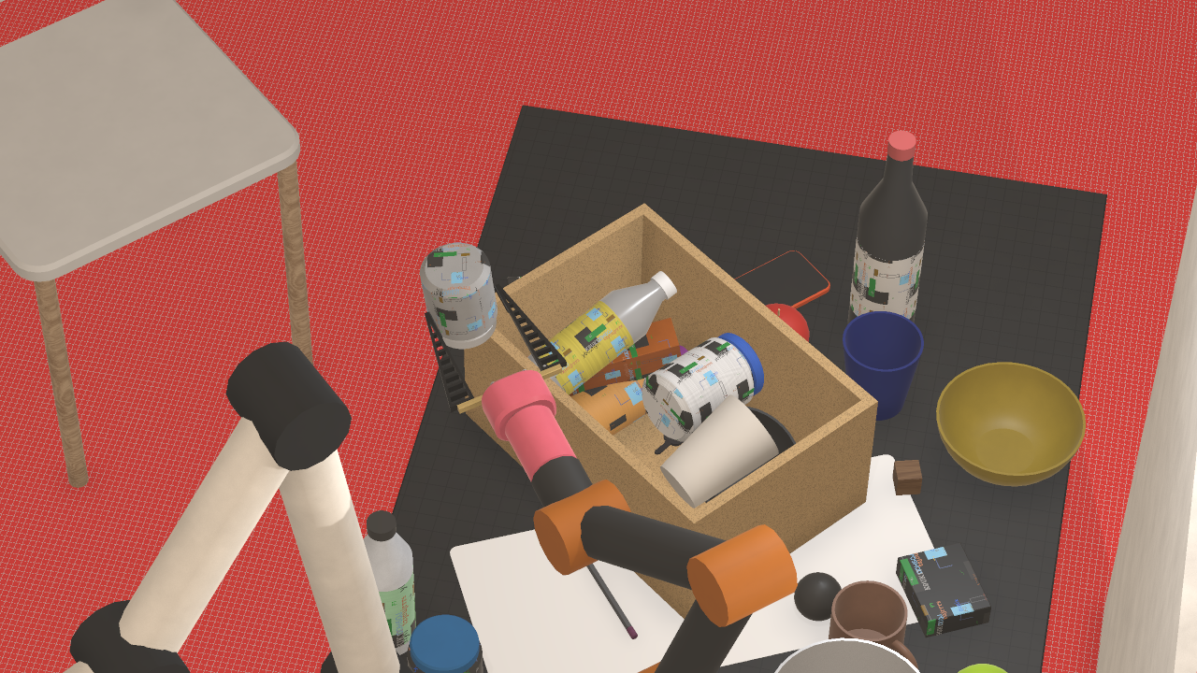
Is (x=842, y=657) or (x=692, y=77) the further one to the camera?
(x=692, y=77)

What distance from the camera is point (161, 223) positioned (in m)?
4.267

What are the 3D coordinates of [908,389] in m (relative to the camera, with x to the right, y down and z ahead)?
(0.347, 0.059, 3.554)

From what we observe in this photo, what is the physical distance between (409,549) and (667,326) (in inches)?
16.66

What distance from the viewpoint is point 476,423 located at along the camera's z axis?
11.688ft

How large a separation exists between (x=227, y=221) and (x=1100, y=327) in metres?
1.339

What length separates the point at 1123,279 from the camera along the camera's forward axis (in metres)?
4.828

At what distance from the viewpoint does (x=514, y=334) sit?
3517 mm

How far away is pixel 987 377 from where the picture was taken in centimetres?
355.9

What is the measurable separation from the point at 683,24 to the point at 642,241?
1.669 meters

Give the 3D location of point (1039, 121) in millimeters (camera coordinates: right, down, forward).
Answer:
(703, -343, 5057)

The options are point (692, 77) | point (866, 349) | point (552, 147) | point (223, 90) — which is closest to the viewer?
point (866, 349)

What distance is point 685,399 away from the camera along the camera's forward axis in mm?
3357

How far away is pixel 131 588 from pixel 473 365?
3.614 feet

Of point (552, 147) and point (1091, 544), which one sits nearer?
point (552, 147)

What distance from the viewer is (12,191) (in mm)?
4281

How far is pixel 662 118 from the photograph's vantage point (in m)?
5.050
